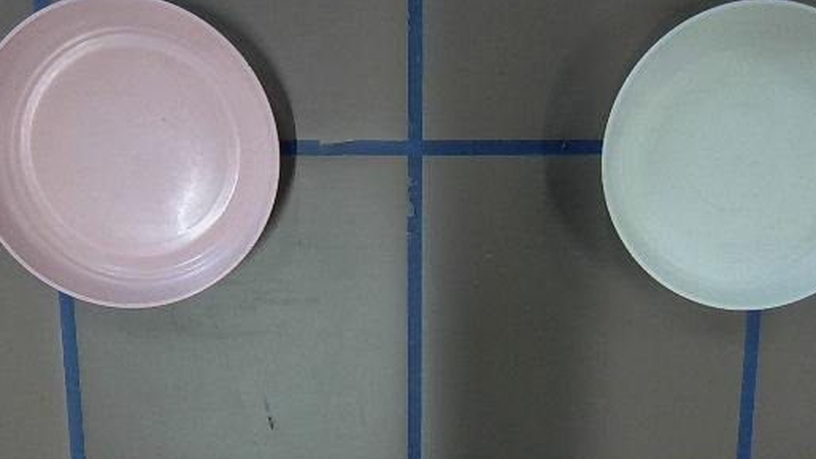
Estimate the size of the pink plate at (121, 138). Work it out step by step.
Physical size ≈ 20.1 cm
Edges: (8, 36), (237, 265)
Size in the image = √((237 - 8)² + (265 - 36)²) = 324 px
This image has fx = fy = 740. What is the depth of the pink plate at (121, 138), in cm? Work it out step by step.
Distance from the camera = focal length × physical size / size in the image = 740 × 20.1 / 324 = 45.9 cm
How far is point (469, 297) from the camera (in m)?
0.518
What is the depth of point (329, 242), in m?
0.510
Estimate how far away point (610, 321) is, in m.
0.523
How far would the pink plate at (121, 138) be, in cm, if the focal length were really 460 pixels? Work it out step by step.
Distance from the camera = focal length × physical size / size in the image = 460 × 20.1 / 324 = 28.5 cm
